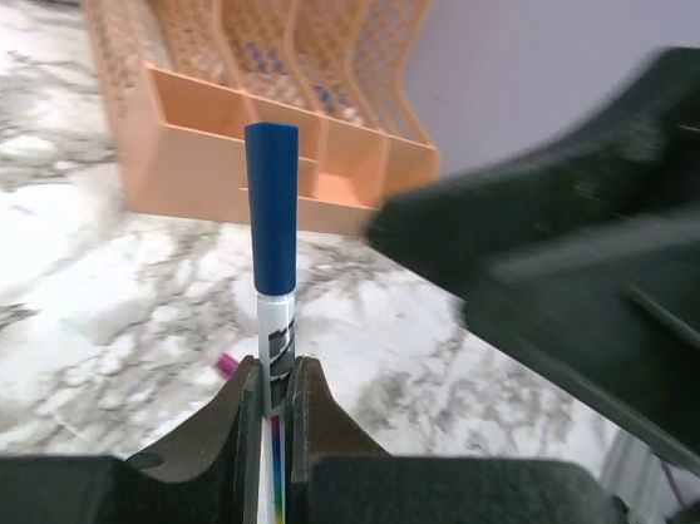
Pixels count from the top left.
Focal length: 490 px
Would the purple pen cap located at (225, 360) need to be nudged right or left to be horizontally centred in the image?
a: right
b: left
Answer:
a
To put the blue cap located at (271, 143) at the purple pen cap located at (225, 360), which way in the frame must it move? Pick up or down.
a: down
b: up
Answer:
a
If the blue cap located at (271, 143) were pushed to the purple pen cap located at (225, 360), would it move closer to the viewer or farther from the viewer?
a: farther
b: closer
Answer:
a
